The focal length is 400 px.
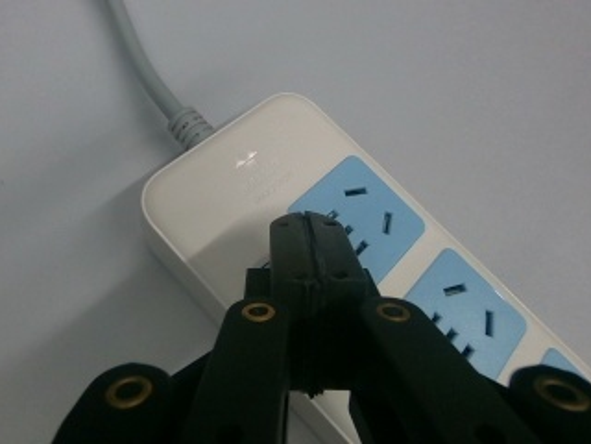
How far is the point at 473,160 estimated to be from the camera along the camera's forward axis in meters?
0.191

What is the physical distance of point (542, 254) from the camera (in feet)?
0.594

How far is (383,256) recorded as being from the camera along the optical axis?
0.403 feet

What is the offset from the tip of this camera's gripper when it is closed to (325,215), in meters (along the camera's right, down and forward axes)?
(0.008, -0.009, 0.006)

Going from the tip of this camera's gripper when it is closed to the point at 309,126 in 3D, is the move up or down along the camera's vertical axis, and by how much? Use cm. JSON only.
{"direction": "up", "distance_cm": 3.9}

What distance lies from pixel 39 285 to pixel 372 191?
0.356 ft

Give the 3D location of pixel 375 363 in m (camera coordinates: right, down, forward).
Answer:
(0.013, 0.023, 0.067)

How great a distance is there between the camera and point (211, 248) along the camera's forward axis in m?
0.109

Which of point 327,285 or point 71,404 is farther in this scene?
point 71,404

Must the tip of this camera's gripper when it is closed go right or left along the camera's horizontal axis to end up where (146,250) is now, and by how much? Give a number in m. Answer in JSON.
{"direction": "left", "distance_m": 0.051}

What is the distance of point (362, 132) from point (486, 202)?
0.063 metres

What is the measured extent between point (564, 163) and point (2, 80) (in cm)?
25.1

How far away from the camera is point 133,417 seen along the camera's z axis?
0.051 m

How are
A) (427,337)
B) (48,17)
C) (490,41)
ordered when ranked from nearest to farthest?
(427,337), (48,17), (490,41)

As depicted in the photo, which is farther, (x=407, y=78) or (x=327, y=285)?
(x=407, y=78)

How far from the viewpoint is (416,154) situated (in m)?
0.182

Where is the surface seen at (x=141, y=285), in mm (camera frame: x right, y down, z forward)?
(-50, 21, 127)

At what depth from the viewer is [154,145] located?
0.483 ft

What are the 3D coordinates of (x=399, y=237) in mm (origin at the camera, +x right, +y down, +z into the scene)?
(32, 5, 127)

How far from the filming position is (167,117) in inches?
5.52

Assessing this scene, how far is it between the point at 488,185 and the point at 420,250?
8.1 cm

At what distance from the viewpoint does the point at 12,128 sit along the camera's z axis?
13.4 cm

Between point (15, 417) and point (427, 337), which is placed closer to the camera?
point (427, 337)

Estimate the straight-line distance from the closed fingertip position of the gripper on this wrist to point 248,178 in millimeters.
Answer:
26

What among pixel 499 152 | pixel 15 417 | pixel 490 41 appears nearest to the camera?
pixel 15 417

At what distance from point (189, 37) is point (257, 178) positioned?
0.091 m
